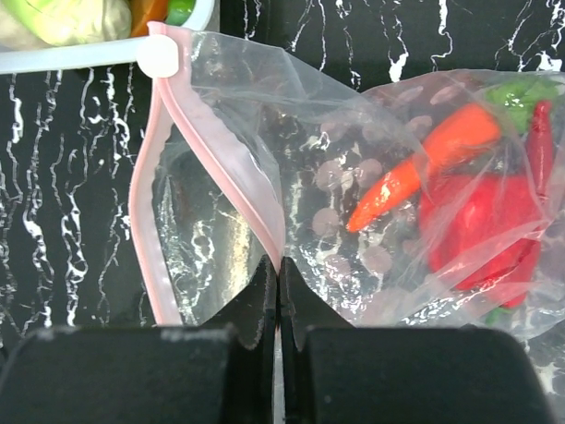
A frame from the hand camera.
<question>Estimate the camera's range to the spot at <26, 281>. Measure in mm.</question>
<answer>428</answer>
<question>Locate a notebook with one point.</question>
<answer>Not in the image.</answer>
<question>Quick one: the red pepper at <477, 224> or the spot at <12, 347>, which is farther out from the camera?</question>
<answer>spot at <12, 347></answer>
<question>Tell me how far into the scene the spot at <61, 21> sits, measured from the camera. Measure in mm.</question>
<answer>281</answer>
